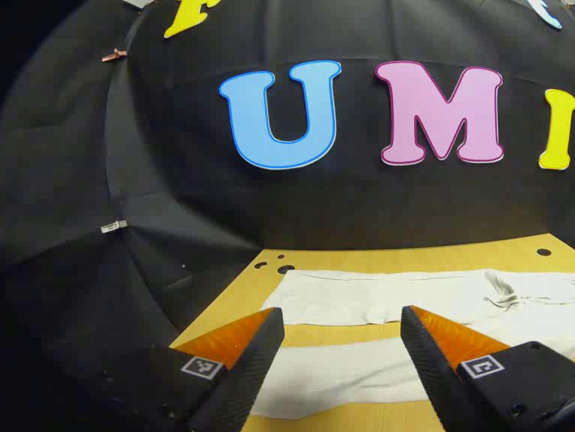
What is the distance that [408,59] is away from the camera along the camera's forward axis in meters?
0.39

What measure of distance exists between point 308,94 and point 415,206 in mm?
439

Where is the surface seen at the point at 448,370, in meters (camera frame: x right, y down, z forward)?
(0.061, 0.078, 0.065)

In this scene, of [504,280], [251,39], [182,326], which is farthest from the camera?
[182,326]

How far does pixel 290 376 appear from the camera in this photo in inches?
12.63

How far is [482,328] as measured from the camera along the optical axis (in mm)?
289

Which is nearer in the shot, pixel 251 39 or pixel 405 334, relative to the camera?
pixel 405 334

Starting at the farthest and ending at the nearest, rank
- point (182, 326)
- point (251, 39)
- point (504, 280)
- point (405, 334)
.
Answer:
point (182, 326)
point (251, 39)
point (504, 280)
point (405, 334)

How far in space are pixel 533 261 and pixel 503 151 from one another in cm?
38.4

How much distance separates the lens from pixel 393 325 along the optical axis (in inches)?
15.64

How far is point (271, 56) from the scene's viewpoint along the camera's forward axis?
48.3cm

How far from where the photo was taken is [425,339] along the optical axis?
9.6cm

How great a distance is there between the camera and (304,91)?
507mm

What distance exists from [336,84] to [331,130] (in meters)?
0.13

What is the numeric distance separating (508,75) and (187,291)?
128.7 centimetres

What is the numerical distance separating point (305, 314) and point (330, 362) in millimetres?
163

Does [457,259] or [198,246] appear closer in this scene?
[457,259]

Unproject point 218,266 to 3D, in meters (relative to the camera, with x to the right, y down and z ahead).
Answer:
(-0.270, 0.217, 0.883)

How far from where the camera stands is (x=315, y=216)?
70.1 cm

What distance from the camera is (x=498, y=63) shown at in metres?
0.30

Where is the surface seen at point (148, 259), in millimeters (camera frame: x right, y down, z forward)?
(-516, 182, 763)

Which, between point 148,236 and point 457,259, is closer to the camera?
point 457,259

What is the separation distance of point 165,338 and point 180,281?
262mm
